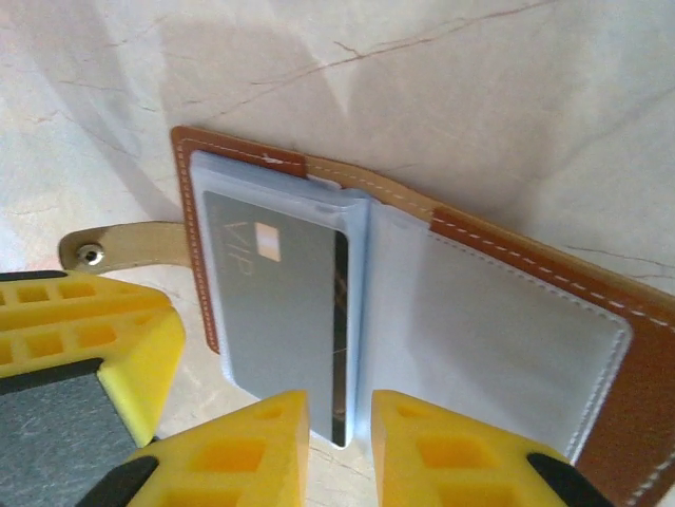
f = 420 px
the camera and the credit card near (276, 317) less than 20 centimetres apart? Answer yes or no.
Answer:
Yes
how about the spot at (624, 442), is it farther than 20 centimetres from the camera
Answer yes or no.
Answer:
No
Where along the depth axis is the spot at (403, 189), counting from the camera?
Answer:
Around 10.3 centimetres
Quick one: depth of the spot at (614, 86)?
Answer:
Around 7.4 centimetres
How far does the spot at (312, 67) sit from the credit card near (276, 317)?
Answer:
Around 7.6 centimetres
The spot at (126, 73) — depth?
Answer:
Around 15.2 centimetres
